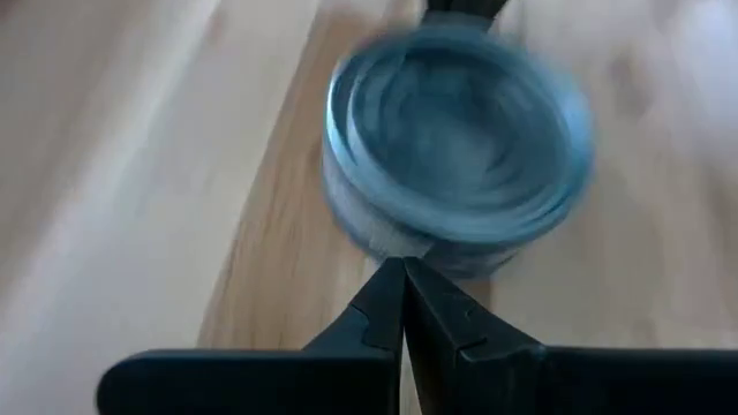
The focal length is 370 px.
Would you say the surface at column 427, row 280 or the surface at column 262, row 55 is farther from the camera? Answer in a sentence.
The surface at column 262, row 55 is further.
For this image, determine the depth of the surface at column 489, row 158. Answer in a sentence.
The surface at column 489, row 158 sits about 4.9 inches away.
How far apart are the surface at column 224, row 273 and the surface at column 262, row 55 in real space, point to point? Tell me briefly.
Straight line: 3.7 inches.
